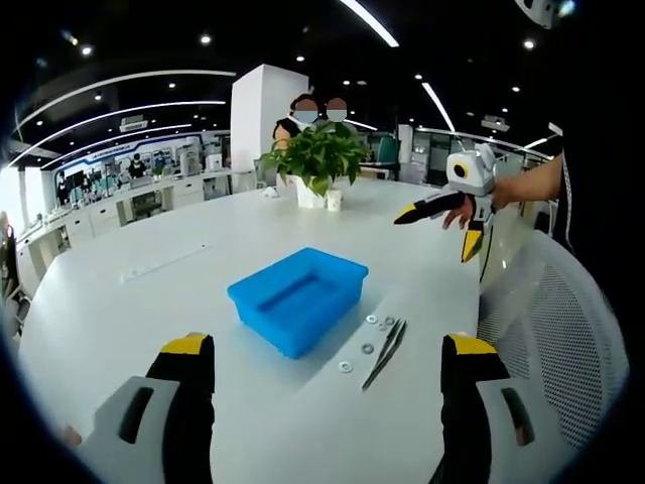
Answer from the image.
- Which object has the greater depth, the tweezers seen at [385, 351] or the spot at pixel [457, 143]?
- the spot at pixel [457, 143]
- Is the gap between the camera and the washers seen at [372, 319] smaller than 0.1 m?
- no
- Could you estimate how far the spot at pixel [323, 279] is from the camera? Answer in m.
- about 0.357 m
